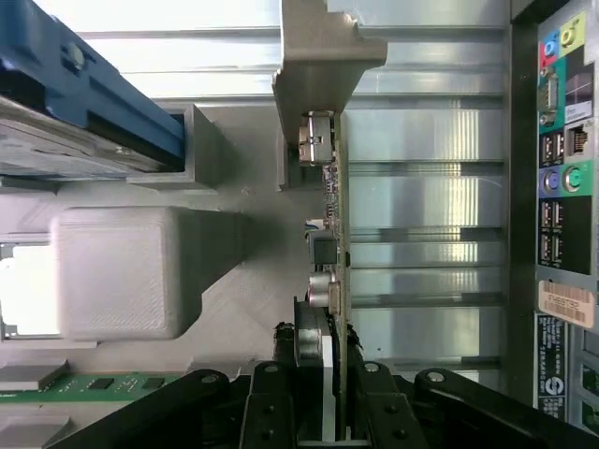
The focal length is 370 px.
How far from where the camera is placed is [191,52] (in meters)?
0.218

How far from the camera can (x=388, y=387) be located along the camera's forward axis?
96 millimetres

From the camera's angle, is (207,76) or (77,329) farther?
(207,76)

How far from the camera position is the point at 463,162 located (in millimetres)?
218

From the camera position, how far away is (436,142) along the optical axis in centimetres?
21.8

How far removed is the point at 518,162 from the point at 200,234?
18.5cm

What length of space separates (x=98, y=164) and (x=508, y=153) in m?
0.206

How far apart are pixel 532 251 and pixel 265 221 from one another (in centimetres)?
15.1

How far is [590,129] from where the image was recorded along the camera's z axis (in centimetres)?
16.6

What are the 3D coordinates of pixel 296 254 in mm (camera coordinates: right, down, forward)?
(-1, 15, 216)

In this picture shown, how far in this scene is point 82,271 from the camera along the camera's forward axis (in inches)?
2.96

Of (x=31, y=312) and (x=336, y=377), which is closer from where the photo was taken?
(x=336, y=377)

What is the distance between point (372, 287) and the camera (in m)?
0.222

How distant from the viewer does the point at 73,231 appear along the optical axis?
2.97 inches

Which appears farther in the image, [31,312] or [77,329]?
[31,312]

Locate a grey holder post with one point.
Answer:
[318,56]

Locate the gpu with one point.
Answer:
(334,207)

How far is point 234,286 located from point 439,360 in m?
0.131

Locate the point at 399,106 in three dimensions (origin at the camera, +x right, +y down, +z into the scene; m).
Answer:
(0.060, -0.073, 0.218)
